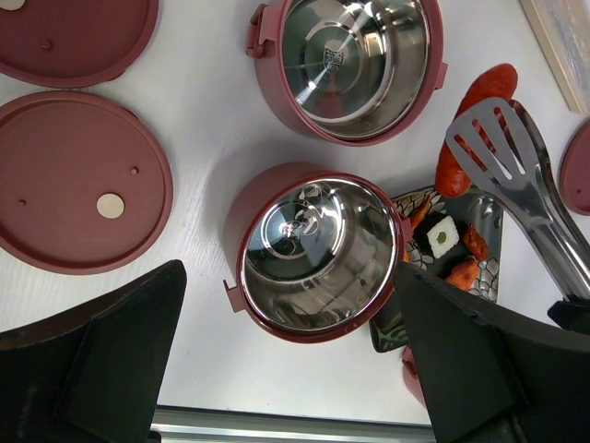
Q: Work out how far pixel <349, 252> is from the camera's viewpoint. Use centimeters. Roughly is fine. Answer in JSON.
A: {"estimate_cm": 37}
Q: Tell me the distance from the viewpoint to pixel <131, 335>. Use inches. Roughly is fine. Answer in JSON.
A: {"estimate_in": 4}
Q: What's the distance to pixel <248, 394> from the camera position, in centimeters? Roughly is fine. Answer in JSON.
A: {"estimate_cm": 41}
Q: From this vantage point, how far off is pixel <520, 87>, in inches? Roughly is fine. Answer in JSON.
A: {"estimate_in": 16}
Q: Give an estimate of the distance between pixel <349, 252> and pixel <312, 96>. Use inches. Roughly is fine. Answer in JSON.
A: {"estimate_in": 6}
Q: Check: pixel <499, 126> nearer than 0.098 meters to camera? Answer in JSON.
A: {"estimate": false}
